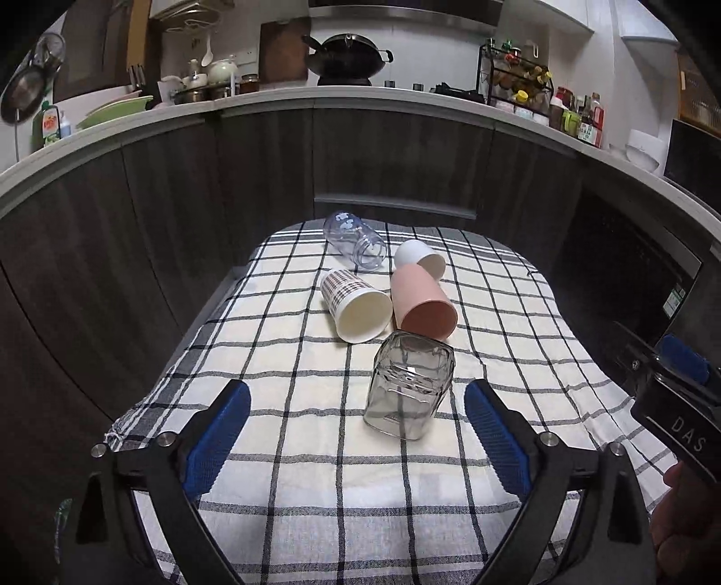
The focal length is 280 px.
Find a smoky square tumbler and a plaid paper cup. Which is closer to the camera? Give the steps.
Smoky square tumbler: at (409, 385), depth ≈ 20.2 cm
Plaid paper cup: at (356, 311), depth ≈ 31.9 cm
Comparison: 20.2 < 31.9
Closer to the camera: smoky square tumbler
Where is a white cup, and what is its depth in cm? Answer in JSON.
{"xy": [420, 259], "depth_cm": 39.4}
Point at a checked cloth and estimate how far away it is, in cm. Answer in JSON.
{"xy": [316, 509], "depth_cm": 18.6}
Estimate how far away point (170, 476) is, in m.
0.050
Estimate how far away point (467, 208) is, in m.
0.890
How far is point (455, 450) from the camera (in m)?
0.234
